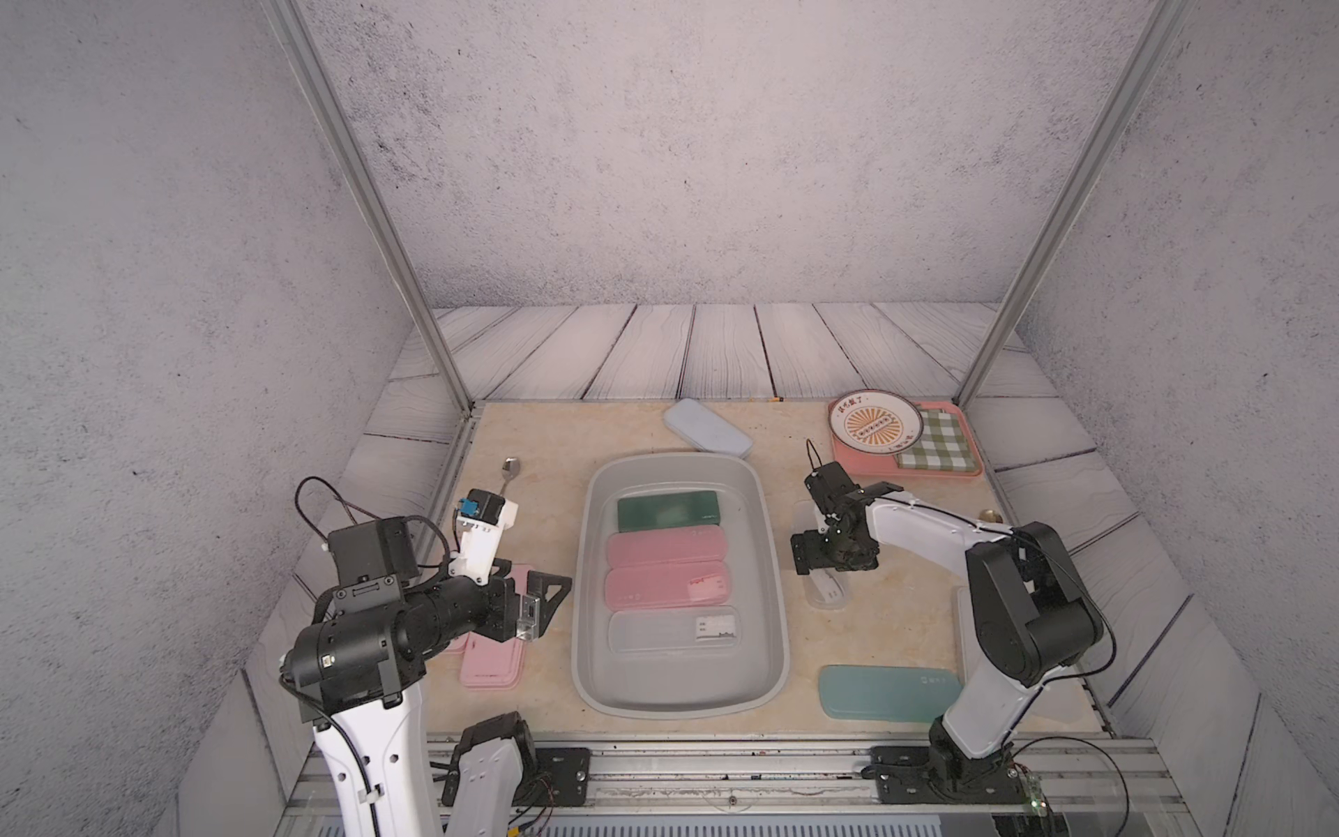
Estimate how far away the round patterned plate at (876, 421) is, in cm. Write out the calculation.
Opposite edges: (827, 421), (925, 421)
Real size: about 20.6 cm
Size in the image = 925 - 827 = 98 px
Focal length: about 530 px
Depth = focal length * real size / size in the image = 530 * 20.6 / 98 = 111.4 cm
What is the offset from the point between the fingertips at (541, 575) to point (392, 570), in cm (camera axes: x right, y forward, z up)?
-8.3, -17.1, 4.8
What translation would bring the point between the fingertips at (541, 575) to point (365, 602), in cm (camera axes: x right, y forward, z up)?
-9.4, -19.3, 2.8
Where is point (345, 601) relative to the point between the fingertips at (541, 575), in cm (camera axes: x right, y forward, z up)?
-10.8, -19.6, 2.9
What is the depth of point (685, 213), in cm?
93.7
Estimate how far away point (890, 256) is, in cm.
99.8
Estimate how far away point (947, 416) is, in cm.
118.5
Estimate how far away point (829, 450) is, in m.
1.135
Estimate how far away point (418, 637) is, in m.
0.419
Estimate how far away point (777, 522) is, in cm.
103.6
